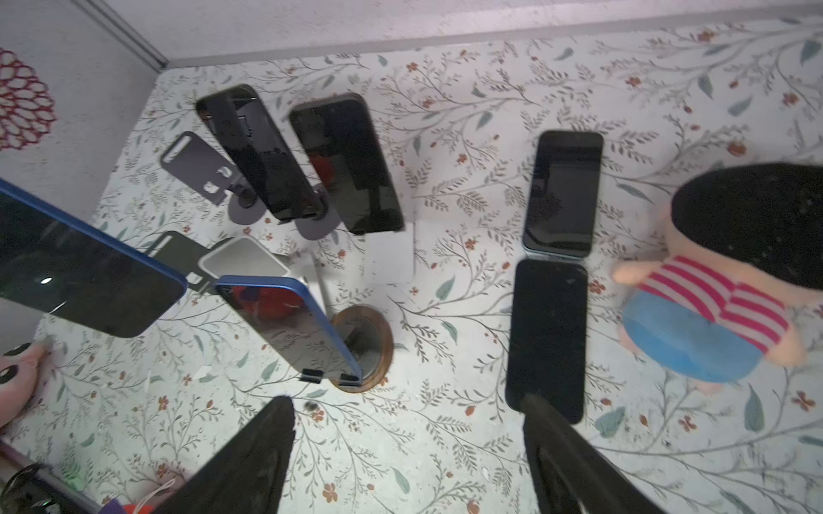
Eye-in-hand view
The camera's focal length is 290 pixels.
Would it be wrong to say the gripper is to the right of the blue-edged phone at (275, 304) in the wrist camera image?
no

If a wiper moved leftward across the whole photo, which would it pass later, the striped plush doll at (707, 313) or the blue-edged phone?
the blue-edged phone

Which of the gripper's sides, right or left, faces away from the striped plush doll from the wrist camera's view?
left

